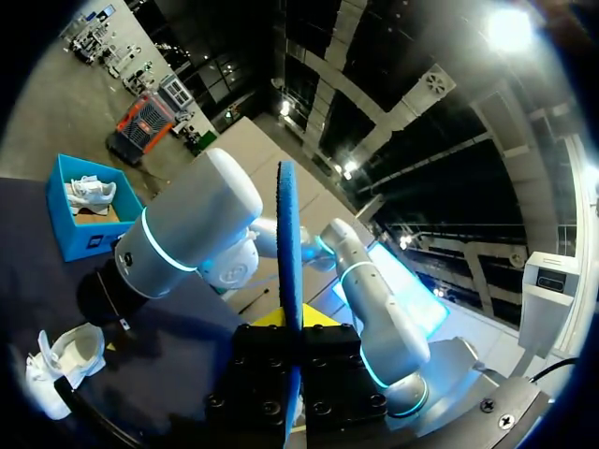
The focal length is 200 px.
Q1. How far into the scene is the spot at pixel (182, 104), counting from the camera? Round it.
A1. Roughly 2.2 m

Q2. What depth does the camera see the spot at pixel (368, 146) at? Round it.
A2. Roughly 6.0 m

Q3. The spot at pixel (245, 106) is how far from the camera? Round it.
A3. Roughly 7.2 m

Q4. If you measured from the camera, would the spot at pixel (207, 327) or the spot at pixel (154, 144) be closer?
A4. The spot at pixel (207, 327)

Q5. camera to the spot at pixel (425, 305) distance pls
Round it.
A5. Roughly 1.4 m

